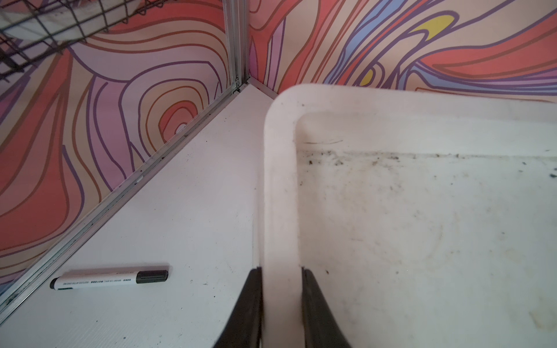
the point at (239,156) or the point at (305,92) farther away = the point at (239,156)
Distance (the point at (121,97), the point at (239,156)) = 20.0 cm
depth reading for the point at (121,97) = 29.2 cm
depth at the point at (442,312) = 10.4 cm
viewer distance to the point at (315,74) = 39.2 cm
the point at (311,159) z-depth = 12.2 cm
depth reading for the point at (495,77) = 25.3 cm
